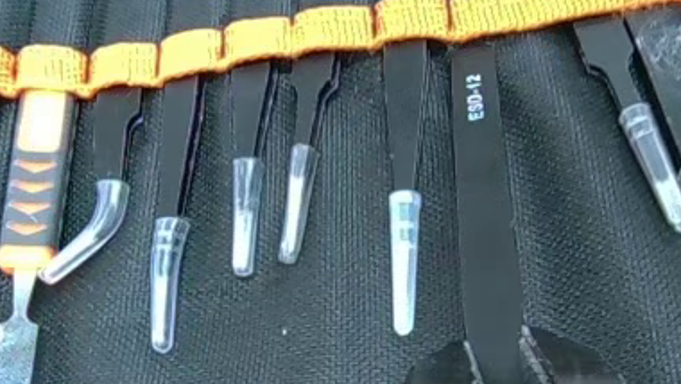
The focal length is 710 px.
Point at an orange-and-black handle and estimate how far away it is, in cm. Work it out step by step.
Pixel: (45, 117)
Edge pixels: (9, 179), (65, 187)
Span in pixels = sqrt((65 - 9)^2 + (187 - 179)^2) = 57 px
True span ≈ 1.1 cm
Depth = focal length * true span / span in pixels = 710 * 1.1 / 57 = 13.7 cm
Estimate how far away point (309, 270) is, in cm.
12.8
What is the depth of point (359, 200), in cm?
13.2
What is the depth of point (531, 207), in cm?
12.8
